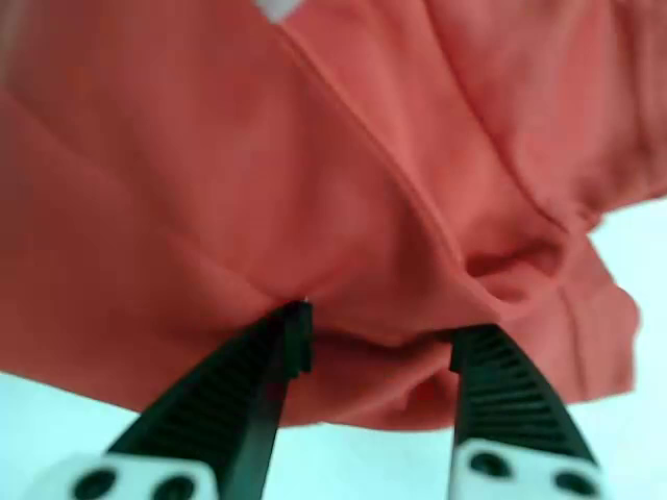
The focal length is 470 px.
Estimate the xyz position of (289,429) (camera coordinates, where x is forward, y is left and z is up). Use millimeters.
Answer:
(176, 16, -67)

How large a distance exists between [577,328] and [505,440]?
0.08m

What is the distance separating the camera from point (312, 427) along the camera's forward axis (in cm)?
17.5

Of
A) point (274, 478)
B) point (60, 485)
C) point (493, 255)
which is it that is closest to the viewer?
point (60, 485)

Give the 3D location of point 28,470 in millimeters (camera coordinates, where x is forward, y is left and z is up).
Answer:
(191, 124, -89)

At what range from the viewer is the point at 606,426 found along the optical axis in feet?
0.55

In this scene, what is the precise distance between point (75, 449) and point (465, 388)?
164 millimetres

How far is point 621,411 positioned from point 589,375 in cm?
2.8

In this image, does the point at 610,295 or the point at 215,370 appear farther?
the point at 610,295

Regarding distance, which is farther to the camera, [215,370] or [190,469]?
[215,370]

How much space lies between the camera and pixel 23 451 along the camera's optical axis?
187 mm

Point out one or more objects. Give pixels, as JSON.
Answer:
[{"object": "crumpled red shirt", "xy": [312, 156]}]

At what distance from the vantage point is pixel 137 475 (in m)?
0.07

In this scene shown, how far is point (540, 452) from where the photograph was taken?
0.08 m

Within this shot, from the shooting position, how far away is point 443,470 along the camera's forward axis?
0.595 feet

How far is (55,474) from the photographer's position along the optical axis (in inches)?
2.81

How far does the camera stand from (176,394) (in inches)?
3.65

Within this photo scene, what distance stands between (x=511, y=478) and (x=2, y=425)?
0.19 meters
